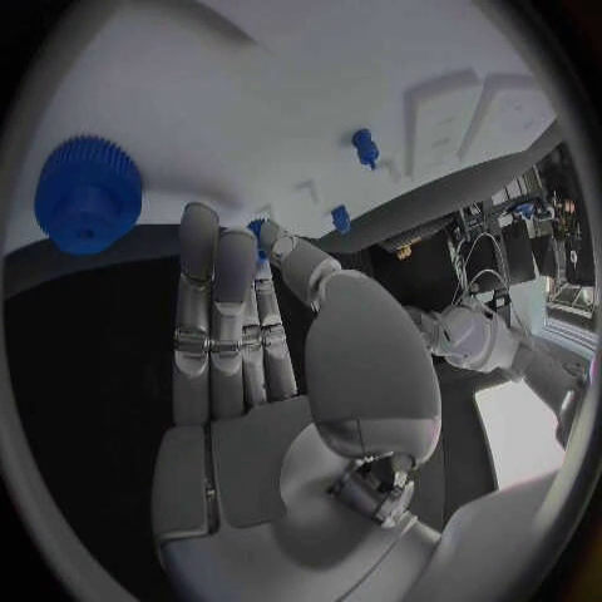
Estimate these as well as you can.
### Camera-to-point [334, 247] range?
~0.434 m

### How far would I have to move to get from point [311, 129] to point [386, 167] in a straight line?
~0.095 m

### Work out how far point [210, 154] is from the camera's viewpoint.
~0.070 m

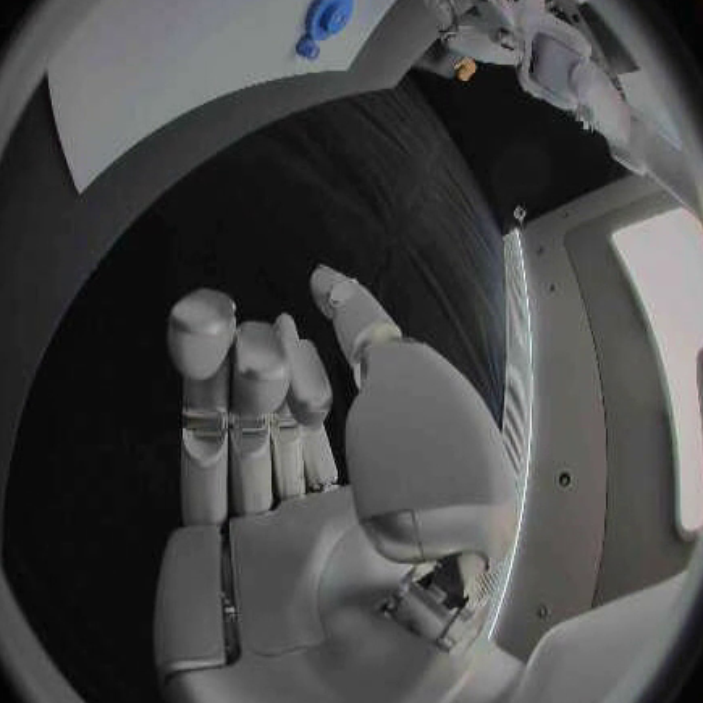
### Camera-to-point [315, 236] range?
~0.734 m

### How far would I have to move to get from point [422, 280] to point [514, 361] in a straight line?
~1.352 m

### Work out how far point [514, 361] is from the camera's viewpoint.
~1.714 m

